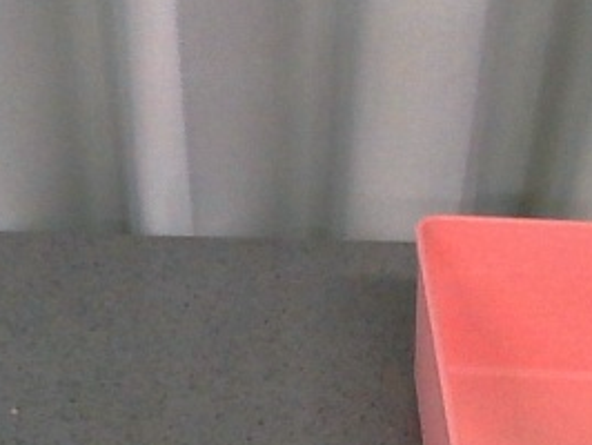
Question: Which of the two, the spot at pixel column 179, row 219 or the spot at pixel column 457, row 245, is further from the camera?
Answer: the spot at pixel column 179, row 219

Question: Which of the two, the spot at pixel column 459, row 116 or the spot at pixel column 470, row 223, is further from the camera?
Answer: the spot at pixel column 459, row 116

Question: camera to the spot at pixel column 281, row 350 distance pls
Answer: 55.9 centimetres

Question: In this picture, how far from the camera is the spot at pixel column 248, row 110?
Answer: 62.7 centimetres

